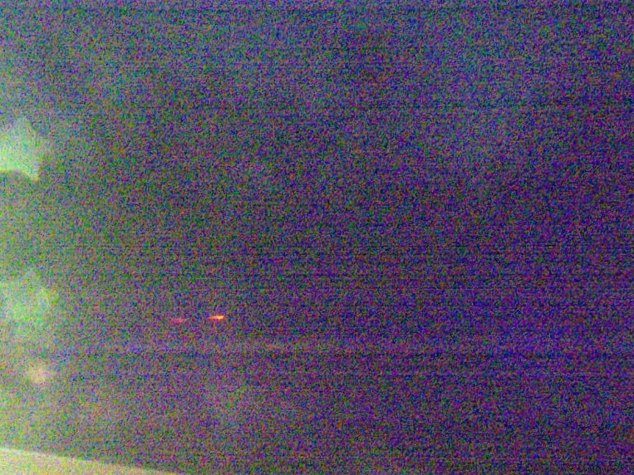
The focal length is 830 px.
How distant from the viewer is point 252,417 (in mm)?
4931

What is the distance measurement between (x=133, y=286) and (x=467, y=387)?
5077 cm

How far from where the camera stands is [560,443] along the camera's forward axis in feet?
12.0

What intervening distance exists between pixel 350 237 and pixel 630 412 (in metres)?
36.8

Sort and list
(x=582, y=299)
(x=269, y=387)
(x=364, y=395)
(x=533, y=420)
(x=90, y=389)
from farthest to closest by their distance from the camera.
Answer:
(x=582, y=299)
(x=90, y=389)
(x=269, y=387)
(x=364, y=395)
(x=533, y=420)

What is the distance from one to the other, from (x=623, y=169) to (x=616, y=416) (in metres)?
30.5

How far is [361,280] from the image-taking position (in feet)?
135

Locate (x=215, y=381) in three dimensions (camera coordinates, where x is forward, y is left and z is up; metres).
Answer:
(5.58, 0.70, -0.96)

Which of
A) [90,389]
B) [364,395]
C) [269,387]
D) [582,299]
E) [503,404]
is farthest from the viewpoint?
[582,299]

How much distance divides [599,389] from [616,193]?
3199cm

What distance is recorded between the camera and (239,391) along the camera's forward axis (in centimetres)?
535

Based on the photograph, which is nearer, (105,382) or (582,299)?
(105,382)

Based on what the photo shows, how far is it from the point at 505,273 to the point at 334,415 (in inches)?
1107

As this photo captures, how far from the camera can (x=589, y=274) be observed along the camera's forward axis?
34.8 meters

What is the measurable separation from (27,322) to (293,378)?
2428 inches

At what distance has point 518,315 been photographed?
1432 inches

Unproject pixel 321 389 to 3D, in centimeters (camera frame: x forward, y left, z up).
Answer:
(496, -2, -89)

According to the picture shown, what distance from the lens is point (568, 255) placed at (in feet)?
103

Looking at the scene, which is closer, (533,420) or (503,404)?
(533,420)

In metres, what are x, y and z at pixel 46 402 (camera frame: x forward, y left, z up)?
(6.17, 2.09, -1.23)

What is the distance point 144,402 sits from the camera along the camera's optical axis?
17.9ft

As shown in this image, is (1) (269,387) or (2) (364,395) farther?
(1) (269,387)

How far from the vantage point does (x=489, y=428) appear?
13.0ft
